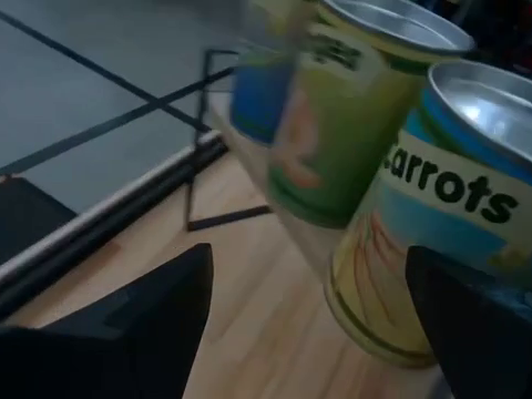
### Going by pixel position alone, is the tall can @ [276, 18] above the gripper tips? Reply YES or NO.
YES

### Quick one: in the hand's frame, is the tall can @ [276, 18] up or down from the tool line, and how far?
up: 0.083 m

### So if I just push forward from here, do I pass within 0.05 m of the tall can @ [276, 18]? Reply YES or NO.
NO

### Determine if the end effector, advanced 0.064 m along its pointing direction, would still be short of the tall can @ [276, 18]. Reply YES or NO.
YES

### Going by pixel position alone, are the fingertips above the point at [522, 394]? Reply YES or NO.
YES

